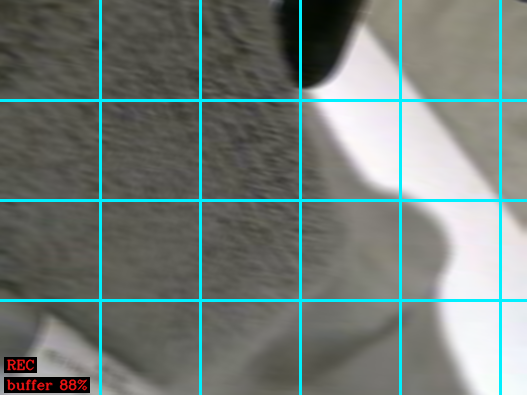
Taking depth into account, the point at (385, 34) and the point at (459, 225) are 10.7 in apart.
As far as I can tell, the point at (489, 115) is 26.5 in from the camera.
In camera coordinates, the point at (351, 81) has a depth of 24.7 in.
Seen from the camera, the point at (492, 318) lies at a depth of 20.5 in.
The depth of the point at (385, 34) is 29.2 in.
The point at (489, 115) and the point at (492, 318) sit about 9.8 in from each other.
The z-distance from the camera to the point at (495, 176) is 26.5 in.
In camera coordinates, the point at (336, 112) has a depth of 22.3 in.
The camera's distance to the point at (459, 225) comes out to 22.9 in.
